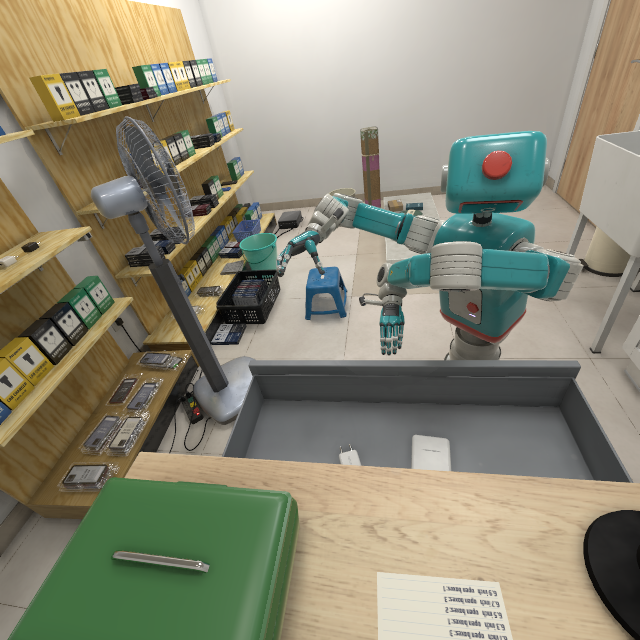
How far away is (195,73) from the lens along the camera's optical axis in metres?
2.382

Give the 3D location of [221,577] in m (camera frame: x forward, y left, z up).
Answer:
(0.326, 0.095, -0.248)

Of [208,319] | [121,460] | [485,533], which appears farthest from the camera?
[208,319]

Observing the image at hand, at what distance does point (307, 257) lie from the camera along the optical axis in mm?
2880

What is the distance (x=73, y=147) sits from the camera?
161.9cm

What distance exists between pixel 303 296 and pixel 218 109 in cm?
210.0

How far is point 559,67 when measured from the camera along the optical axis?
2780 mm

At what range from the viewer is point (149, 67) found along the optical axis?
1908mm

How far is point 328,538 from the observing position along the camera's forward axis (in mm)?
412

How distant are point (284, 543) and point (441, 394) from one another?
0.454 metres

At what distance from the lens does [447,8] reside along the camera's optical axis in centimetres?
265.5

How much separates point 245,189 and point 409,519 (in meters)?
3.801

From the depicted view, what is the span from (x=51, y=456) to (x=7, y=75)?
156.1cm

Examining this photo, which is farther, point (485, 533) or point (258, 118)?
point (258, 118)

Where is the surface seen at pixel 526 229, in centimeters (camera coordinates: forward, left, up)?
(67.5, -41.3, 18.1)

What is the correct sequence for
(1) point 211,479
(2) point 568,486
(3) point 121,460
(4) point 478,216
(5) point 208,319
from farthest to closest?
(5) point 208,319
(3) point 121,460
(4) point 478,216
(1) point 211,479
(2) point 568,486

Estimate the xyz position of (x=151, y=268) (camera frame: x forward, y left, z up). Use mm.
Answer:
(1279, 639, 195)

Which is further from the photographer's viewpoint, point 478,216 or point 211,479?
point 478,216

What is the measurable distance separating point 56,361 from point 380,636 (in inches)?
56.86

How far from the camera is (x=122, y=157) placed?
1138 mm

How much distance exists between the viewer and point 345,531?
415mm

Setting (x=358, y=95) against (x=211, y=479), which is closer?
(x=211, y=479)

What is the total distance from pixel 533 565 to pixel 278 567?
10.74 inches
